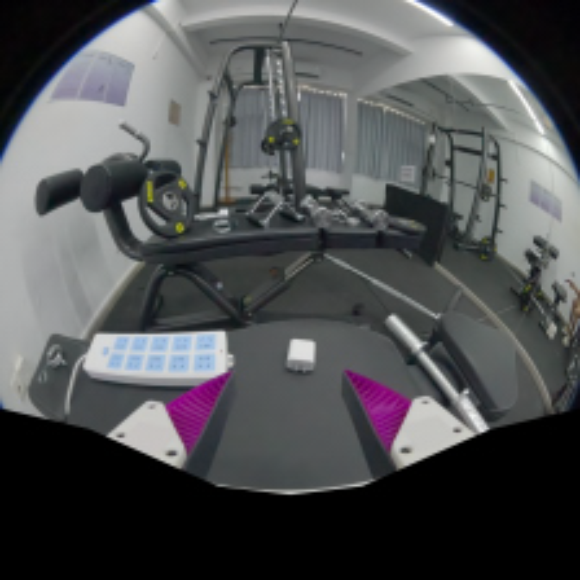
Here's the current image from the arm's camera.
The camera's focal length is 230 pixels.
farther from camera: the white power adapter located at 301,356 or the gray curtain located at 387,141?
the gray curtain
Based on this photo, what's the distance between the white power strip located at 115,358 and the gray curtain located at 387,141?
5.473 metres
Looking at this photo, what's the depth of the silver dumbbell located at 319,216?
0.784 metres
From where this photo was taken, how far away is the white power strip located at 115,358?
0.296 metres
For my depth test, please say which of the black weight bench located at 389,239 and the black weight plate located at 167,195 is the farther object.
the black weight bench
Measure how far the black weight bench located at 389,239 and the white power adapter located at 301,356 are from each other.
0.680 metres
